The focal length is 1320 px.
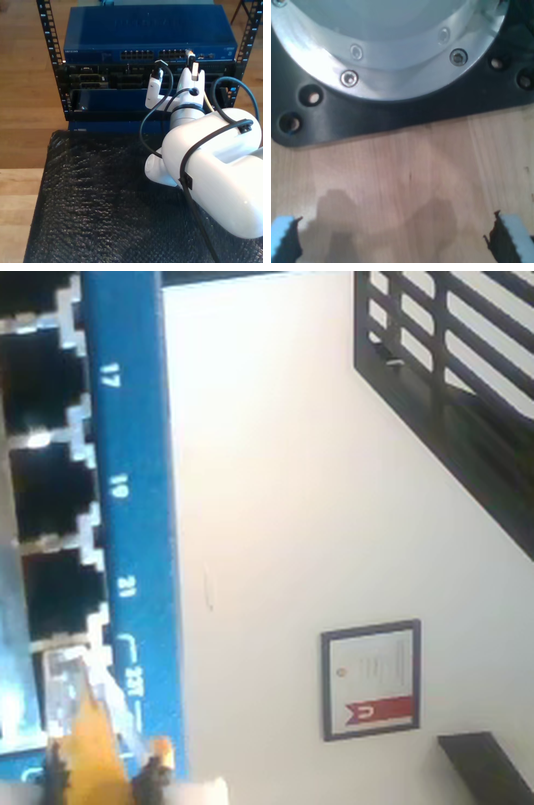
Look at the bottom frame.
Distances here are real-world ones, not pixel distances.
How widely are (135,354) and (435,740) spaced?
4.031m

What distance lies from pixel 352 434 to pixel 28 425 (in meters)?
3.278

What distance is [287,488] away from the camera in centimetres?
344.4

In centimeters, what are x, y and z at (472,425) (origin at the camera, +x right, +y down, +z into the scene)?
(7.3, -4.0, 48.8)

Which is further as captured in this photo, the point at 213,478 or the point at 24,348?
the point at 213,478

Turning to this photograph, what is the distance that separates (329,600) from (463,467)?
321.7 cm

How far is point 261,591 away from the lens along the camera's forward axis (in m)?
3.629

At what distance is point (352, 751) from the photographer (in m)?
4.039

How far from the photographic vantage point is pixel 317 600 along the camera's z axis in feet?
12.153

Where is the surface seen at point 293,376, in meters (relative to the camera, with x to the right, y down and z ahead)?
(0.066, -0.398, 3.277)

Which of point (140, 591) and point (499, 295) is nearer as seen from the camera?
point (140, 591)

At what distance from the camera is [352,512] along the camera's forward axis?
3.550 metres

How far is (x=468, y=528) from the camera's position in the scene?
3.696 m

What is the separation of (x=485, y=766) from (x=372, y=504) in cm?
108.5

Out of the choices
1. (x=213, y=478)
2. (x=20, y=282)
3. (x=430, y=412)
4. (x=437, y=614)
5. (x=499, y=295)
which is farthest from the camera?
(x=437, y=614)

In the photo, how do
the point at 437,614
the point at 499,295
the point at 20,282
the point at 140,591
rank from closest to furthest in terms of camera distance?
the point at 20,282, the point at 140,591, the point at 499,295, the point at 437,614

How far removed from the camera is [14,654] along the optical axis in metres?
0.163

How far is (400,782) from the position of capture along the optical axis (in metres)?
4.145

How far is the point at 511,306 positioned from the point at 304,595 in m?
3.240

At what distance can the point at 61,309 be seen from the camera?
0.478ft

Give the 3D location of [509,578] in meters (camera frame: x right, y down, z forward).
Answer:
(0.674, 0.112, 3.834)

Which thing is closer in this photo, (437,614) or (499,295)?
(499,295)
